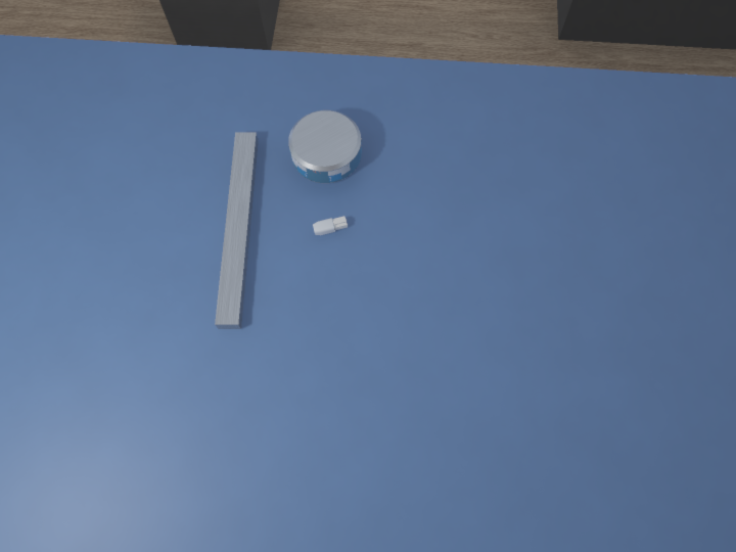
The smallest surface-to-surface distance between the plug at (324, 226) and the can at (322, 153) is 49 millimeters.
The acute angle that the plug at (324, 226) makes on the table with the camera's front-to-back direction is 76°.
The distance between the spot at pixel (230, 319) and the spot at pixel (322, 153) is 216 millimeters.
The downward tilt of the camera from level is 68°.
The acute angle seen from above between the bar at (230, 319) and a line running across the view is 89°.
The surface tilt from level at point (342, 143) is 0°.
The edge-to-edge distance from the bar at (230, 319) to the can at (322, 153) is 42 millimeters.
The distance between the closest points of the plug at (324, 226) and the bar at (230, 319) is 73 millimeters.
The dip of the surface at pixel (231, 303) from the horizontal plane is 0°.
